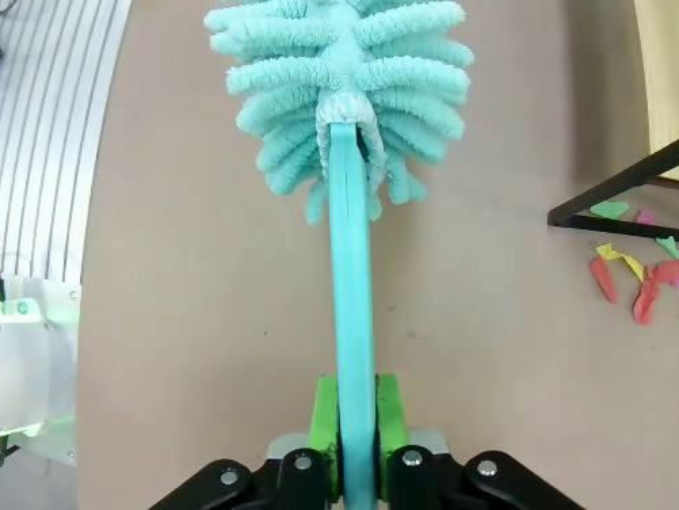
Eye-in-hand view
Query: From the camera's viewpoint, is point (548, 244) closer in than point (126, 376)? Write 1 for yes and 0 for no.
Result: 1
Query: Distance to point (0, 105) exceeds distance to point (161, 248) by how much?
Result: 228 millimetres
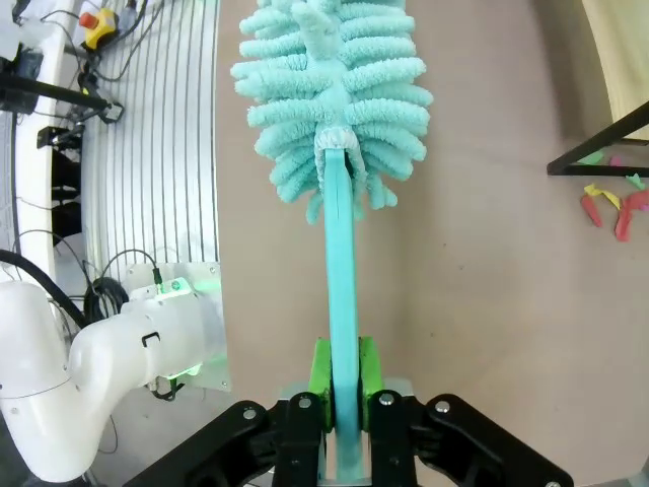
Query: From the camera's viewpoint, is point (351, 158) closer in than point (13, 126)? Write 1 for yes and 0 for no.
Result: 1
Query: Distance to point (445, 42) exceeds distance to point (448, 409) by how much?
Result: 243 millimetres
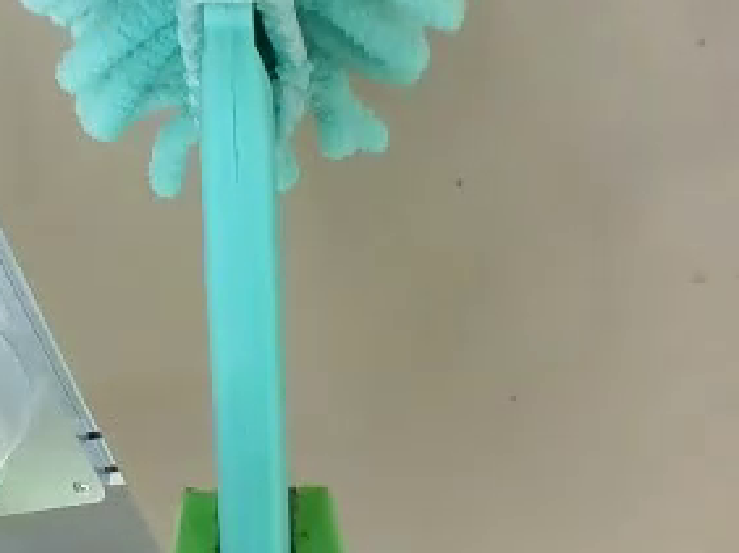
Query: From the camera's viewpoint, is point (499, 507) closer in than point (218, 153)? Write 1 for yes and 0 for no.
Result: 0
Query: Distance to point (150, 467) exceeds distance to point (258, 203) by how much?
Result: 302 millimetres
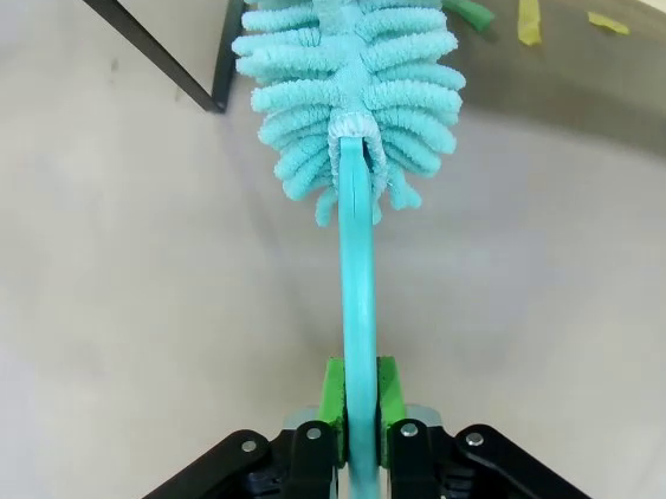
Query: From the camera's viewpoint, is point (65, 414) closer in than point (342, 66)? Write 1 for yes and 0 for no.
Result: 0
